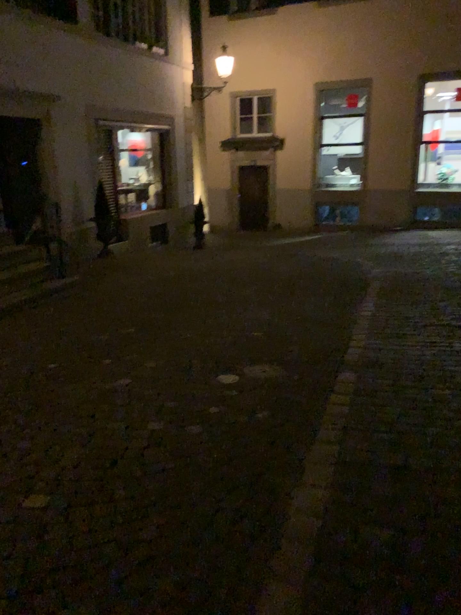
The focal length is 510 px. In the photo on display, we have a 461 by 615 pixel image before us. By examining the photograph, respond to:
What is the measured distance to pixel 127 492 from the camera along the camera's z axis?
2350 millimetres

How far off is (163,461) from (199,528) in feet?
1.85

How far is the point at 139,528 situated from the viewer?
2.11 m

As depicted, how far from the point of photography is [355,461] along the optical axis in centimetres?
262

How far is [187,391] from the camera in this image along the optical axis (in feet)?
11.6

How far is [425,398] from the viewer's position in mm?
3342

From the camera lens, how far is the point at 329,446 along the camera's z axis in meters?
2.78

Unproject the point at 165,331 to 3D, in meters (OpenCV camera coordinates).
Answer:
(-0.61, 0.29, 4.85)

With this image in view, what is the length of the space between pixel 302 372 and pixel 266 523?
184cm

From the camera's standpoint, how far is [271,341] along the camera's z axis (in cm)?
462

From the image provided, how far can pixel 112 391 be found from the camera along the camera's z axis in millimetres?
3508

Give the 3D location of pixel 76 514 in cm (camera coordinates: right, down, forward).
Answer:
(-66, 92, 219)

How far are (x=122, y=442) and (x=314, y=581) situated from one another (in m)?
1.33

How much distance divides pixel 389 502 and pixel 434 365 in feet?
6.34

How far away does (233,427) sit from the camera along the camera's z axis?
3.02m

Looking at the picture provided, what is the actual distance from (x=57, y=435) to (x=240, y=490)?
3.75ft

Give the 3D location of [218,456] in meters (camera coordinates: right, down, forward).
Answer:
(-0.06, 0.82, 2.69)

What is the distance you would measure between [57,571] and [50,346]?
279cm
